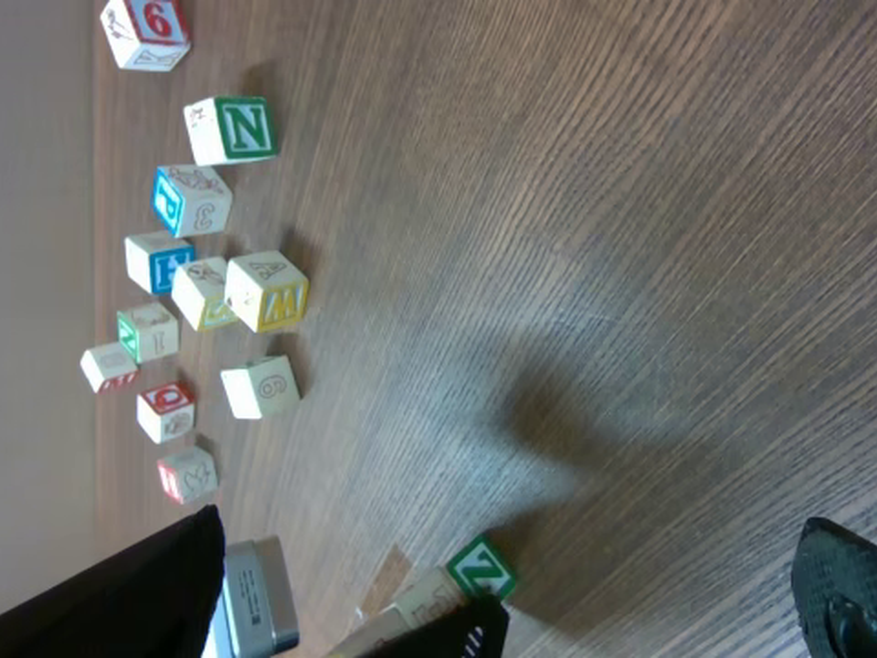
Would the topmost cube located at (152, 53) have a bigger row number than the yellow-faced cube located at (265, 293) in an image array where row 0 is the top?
no
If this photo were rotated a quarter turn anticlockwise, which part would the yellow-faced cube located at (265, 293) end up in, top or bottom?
bottom
